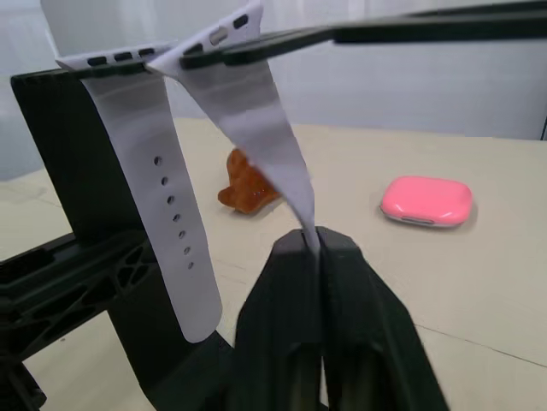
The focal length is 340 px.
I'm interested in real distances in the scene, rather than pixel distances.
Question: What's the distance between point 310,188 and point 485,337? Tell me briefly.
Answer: About 0.186 m, straight-line.

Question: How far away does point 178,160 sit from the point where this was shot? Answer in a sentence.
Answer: The camera is 0.132 m from point 178,160.

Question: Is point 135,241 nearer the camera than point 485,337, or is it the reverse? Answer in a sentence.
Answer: Point 135,241 is closer.

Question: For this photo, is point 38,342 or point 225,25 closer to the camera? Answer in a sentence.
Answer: I'd say point 225,25.

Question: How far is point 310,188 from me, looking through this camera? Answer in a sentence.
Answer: The depth is 0.085 m.

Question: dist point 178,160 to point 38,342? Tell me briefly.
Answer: Approximately 0.076 m.

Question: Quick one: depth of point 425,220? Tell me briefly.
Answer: About 0.310 m.

